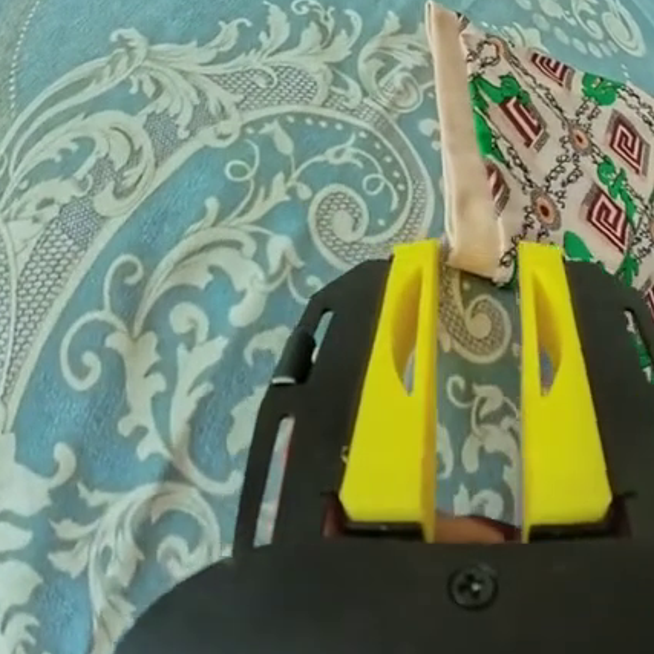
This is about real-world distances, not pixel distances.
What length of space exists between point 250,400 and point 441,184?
186 millimetres

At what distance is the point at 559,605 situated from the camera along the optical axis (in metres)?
0.045

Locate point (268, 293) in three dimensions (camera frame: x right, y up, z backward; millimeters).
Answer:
(-31, 17, -233)

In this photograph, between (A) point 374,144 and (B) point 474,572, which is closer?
(B) point 474,572

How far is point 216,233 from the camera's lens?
233mm

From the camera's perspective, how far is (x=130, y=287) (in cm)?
21.7

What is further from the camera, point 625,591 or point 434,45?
point 434,45

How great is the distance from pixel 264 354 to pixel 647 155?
0.420 metres

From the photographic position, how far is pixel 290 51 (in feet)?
0.892

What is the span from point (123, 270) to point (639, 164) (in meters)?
0.450

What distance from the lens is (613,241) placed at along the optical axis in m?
0.300

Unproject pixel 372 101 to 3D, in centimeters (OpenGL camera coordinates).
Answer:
(2.5, 15.7, -27.7)

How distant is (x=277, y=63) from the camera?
0.876 feet

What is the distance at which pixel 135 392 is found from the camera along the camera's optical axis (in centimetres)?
20.7

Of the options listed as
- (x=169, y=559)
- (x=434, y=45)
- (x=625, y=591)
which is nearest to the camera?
(x=625, y=591)

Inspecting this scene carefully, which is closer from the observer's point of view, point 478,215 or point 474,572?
point 474,572

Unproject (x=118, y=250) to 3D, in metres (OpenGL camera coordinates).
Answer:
(-0.111, 0.035, -0.219)

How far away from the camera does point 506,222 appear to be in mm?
268

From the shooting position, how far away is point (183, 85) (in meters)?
0.248

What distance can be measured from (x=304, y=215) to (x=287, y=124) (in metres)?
0.064

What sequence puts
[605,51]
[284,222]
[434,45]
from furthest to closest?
[605,51], [434,45], [284,222]

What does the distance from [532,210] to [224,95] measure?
233 mm

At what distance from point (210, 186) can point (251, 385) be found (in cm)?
11.0
